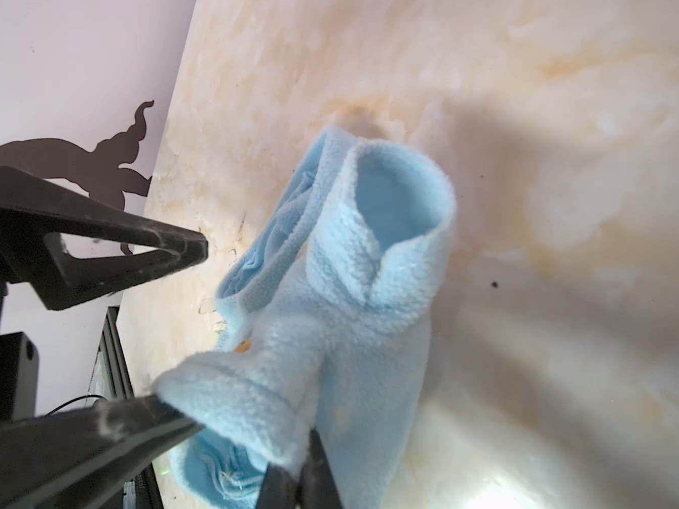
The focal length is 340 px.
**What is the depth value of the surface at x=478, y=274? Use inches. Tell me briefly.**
The surface at x=478, y=274 sits 5.2 inches from the camera.

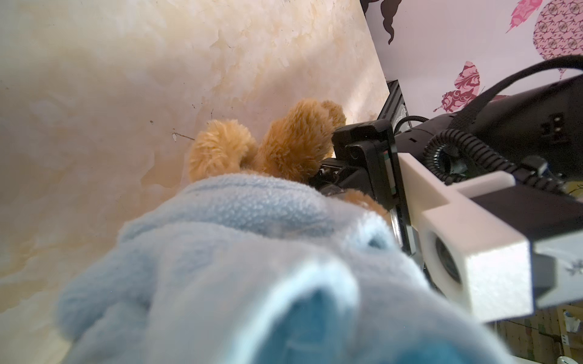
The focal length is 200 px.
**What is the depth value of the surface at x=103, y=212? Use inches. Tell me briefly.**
The surface at x=103, y=212 sits 6.2 inches from the camera.

